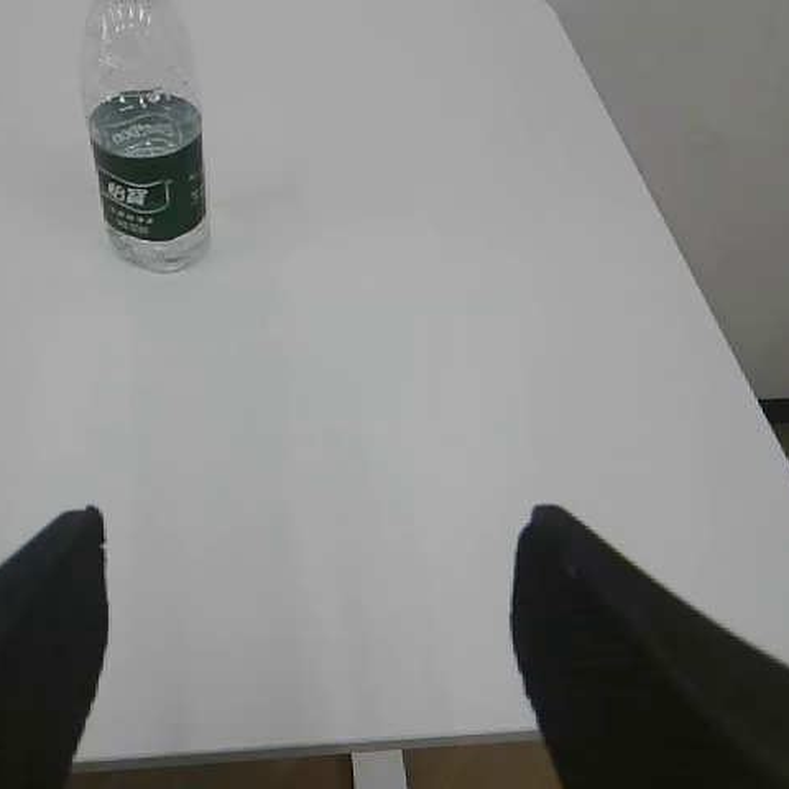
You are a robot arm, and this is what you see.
Q1. Aligning with the bottle. Lateral correction? Vertical correction? A rough figure will do.
A1. 7 centimetres left and 1 centimetre up should do it.

Q2. Estimate the camera's range to the bottle. A rough figure will do.
A2. It's roughly 40 centimetres from the lens.

